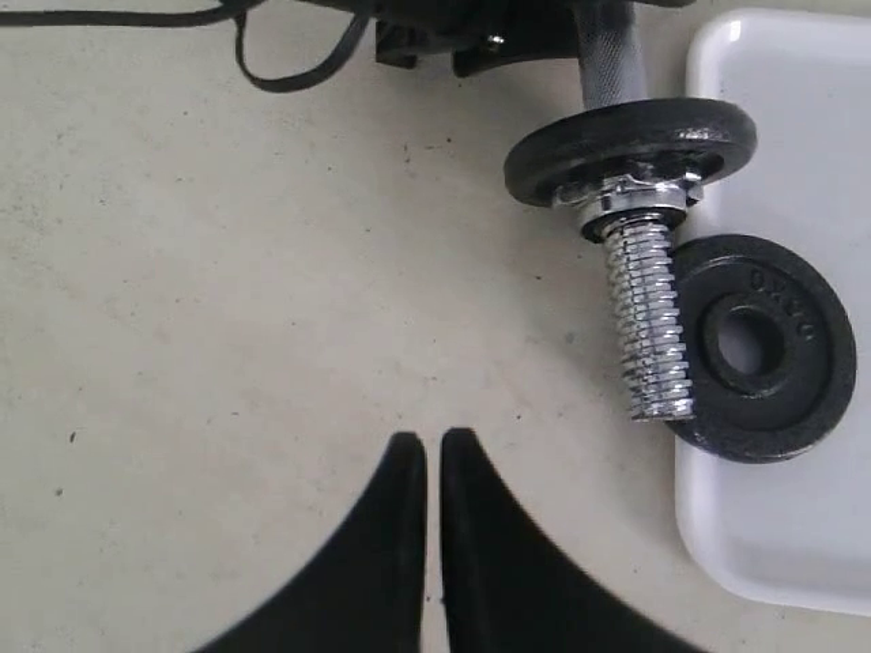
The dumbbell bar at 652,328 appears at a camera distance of 8.9 in.
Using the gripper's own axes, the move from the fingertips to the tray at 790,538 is 5.7 in right, 4.5 in down and 4.6 in forward.
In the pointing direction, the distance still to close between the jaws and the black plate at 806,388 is 5.3 in.
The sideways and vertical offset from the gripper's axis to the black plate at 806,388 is 5.9 in right and 2.2 in down.
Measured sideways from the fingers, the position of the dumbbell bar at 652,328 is 3.0 in right.
